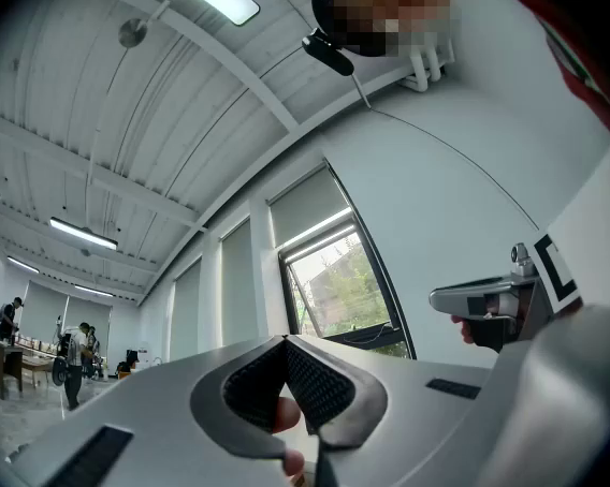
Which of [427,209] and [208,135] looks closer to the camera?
[427,209]

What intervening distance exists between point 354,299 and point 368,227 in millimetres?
674

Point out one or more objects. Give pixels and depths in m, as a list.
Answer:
- pale screen [309,207]: 1.392 m
- point [285,341]: 0.096 m

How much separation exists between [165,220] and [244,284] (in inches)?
63.70

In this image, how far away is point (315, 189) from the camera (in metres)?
1.440

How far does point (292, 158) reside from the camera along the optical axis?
57.41 inches

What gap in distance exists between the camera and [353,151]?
1.097m

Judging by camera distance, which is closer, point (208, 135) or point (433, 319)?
point (433, 319)

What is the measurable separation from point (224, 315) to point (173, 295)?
195.8 centimetres

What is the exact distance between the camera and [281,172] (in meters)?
1.474

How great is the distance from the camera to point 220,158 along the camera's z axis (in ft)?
4.815

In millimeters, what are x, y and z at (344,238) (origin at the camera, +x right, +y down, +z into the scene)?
(327, -42, 1347)

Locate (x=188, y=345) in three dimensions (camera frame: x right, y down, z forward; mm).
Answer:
(-1629, 1450, 1691)

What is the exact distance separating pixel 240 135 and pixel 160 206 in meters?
1.250

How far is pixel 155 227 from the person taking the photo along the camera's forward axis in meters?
1.866

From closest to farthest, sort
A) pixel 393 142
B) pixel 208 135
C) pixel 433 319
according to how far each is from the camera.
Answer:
pixel 433 319 → pixel 393 142 → pixel 208 135

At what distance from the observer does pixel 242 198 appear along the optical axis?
1.694 meters

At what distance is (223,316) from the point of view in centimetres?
149.3
